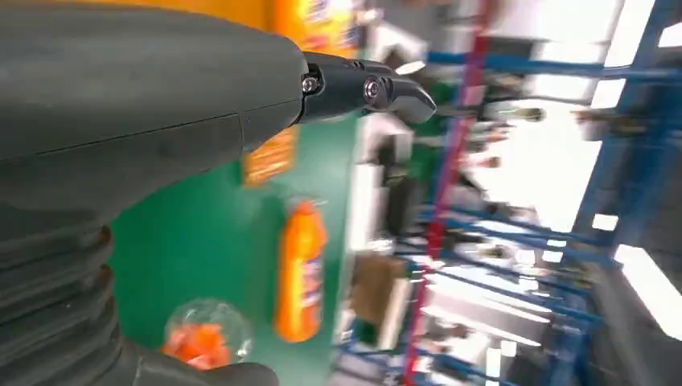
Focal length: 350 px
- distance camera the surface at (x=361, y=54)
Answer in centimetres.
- 78.9 cm
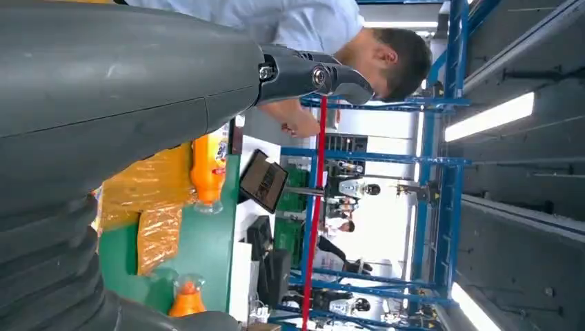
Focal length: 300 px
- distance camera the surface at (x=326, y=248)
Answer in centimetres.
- 275.6 cm
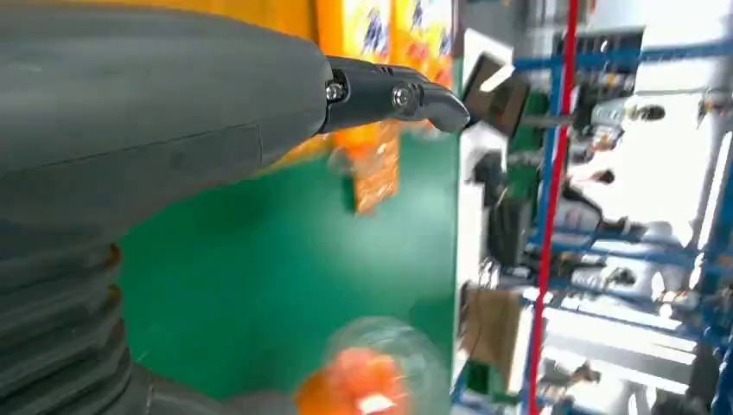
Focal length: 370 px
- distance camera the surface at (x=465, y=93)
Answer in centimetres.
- 84.8 cm
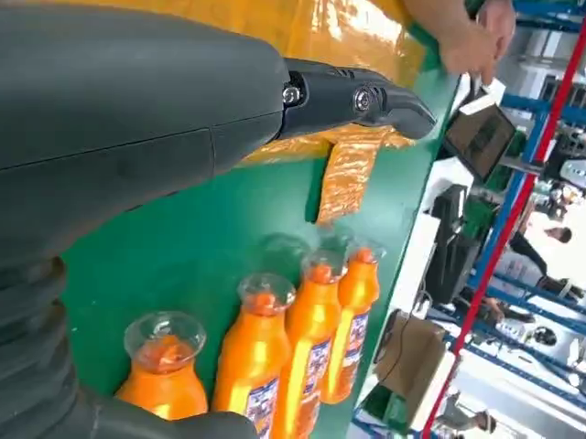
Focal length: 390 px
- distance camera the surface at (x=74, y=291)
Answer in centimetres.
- 28.2 cm
